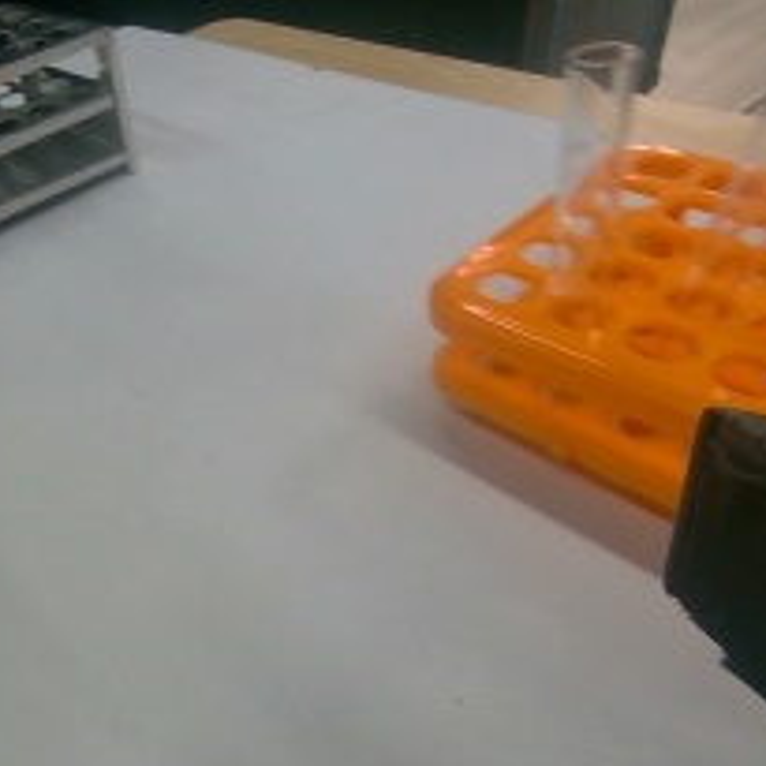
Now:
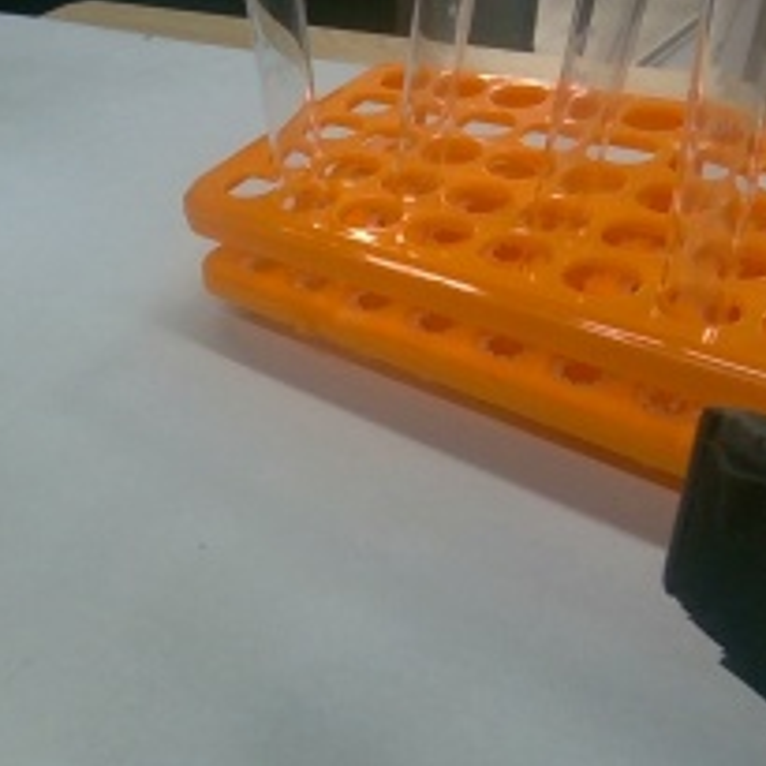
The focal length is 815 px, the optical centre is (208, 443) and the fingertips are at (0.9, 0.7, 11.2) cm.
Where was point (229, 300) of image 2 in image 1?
[457, 400]
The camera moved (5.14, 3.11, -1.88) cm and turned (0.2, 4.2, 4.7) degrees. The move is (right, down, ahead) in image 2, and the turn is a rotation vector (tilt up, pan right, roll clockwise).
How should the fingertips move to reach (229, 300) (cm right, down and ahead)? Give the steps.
Same point in image 1: (457, 400)
Lens distortion: small
Without the rotation = (457, 400) rotated by (-0.2, -4.2, -4.7) degrees = (389, 386)
Disparity in x = 389 - 229 = 160 px
Pixels from centre = 389 - 208 = 181 px
Depth = (focal length * move right - pixels from centre * move ahead) / disparity = (815 * 5.14 - 181 * (-1.88)) / 160 = (4189.1 - (-340.28)) / 160 = 4529.38 / 160 = 28.3 cm
Right of the camera = (x - centre x) * depth / focal length = (229 - 208) * 28.3 / 815 = 0.7 cm
Down from the camera = (y - centre y) * depth / focal length = (300 - 443) * 28.3 / 815 = -5.0 cm
Offset = (right, down, depth) - fingertips = (0.7, -5.0, 28.3) - (0.9, 0.7, 11.2) = (-0.2, -5.7, 17.1) cm
Would closing now pinch that exact spot? no
